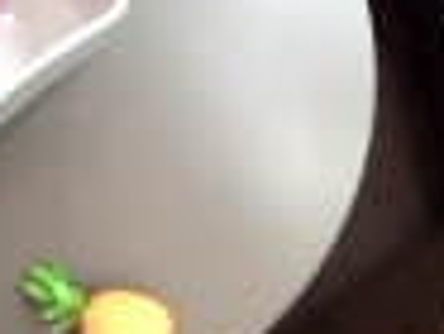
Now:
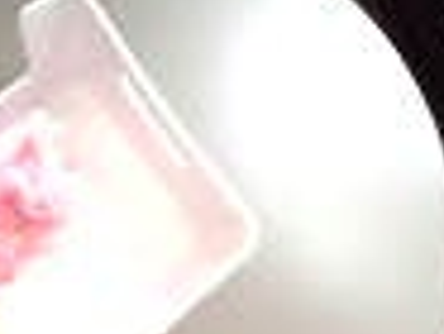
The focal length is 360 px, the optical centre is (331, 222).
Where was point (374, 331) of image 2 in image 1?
[271, 167]
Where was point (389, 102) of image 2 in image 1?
out of view
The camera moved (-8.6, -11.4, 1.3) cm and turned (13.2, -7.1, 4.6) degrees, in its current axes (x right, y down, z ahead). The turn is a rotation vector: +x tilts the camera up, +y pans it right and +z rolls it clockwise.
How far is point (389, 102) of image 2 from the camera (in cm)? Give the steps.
Match in image 1: out of view, so can't triangulate
Estimated depth ≈ 55.8 cm
